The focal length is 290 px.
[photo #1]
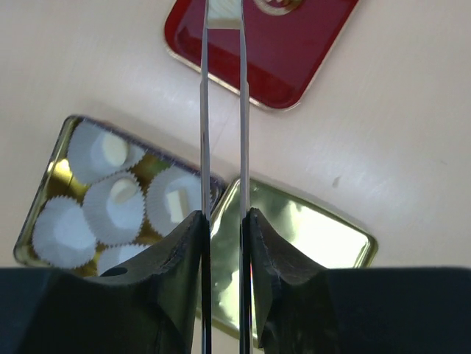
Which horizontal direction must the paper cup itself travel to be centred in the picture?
Right

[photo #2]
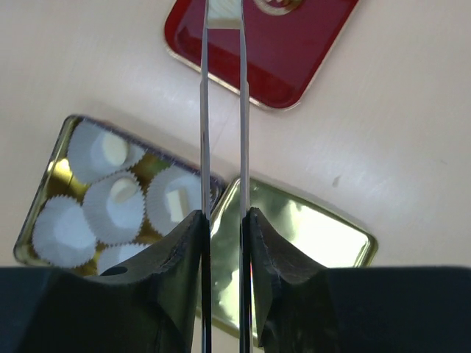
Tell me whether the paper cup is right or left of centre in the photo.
Left

